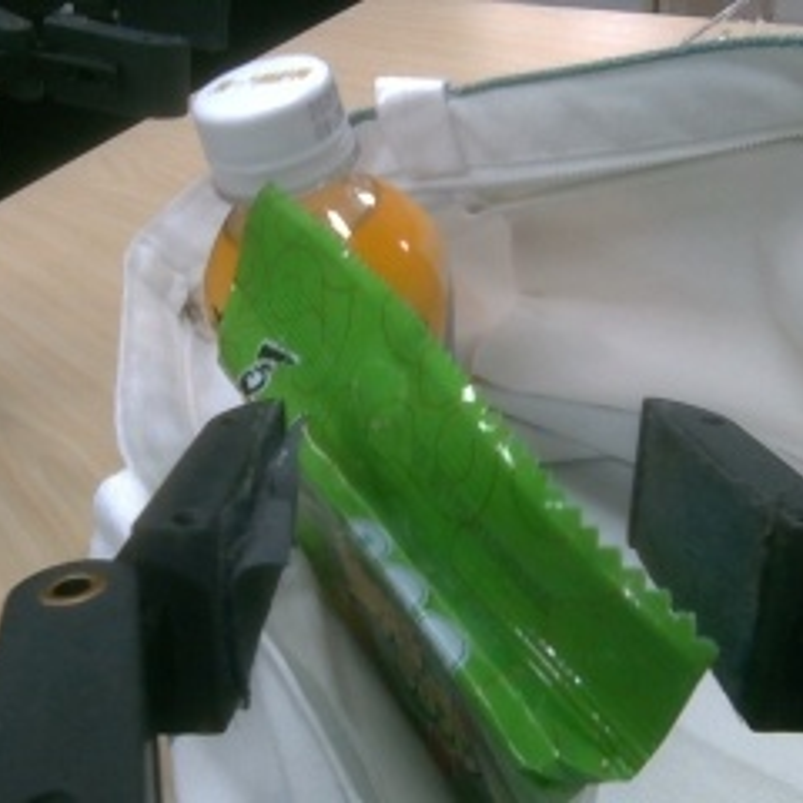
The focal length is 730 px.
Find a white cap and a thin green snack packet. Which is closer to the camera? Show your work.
White cap: at (265, 112), depth ≈ 13.6 cm
Thin green snack packet: at (543, 660), depth ≈ 7.7 cm
Compare the depths: 7.7 < 13.6
Closer: thin green snack packet
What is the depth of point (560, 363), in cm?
27.6
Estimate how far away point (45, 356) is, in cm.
39.1
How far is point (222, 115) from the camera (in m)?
0.14
